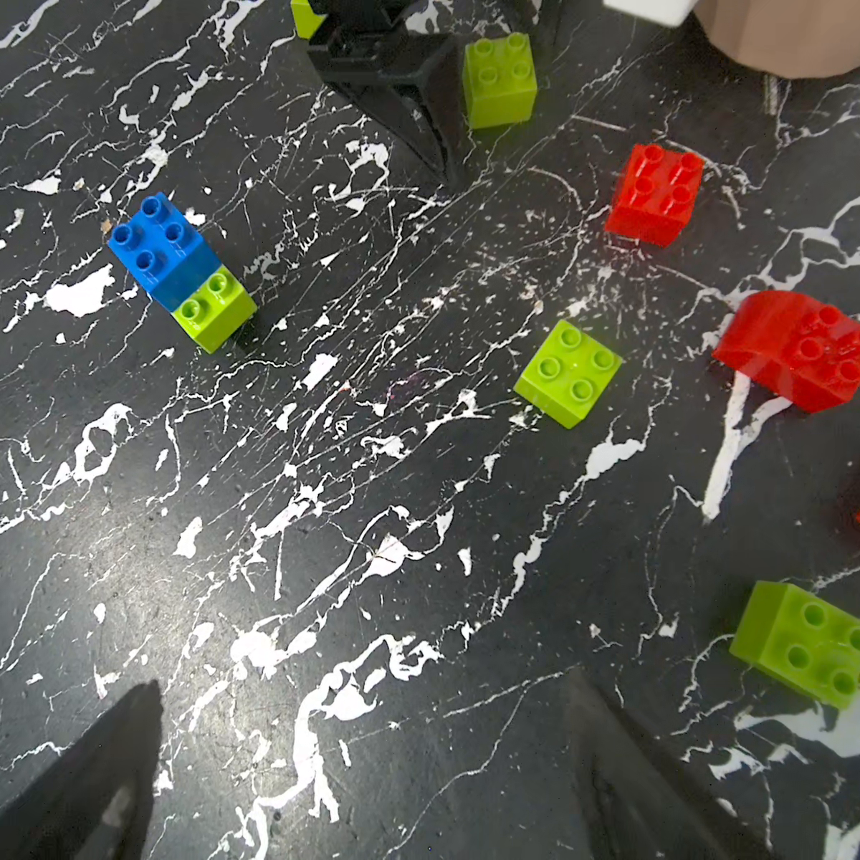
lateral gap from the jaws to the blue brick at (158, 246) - Left 0.088 m.
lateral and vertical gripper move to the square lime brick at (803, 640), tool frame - Right 0.163 m, then down 0.057 m.
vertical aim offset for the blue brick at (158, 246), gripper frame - Up 0.064 m.
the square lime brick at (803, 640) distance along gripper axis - 0.069 m.
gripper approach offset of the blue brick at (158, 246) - 0.150 m.
